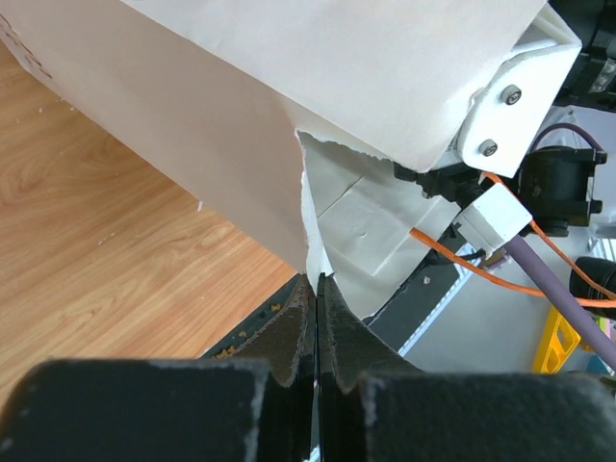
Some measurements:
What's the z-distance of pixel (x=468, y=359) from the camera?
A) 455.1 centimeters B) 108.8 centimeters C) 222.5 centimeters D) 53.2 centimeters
D)
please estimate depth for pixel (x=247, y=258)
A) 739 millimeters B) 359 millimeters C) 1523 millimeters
B)
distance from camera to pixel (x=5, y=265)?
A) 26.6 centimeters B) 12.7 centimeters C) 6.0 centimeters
A)
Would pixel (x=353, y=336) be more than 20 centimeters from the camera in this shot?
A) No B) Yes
A)
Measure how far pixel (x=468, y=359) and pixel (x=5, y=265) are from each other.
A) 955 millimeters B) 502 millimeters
B)
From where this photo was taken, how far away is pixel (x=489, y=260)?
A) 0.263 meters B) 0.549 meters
B)
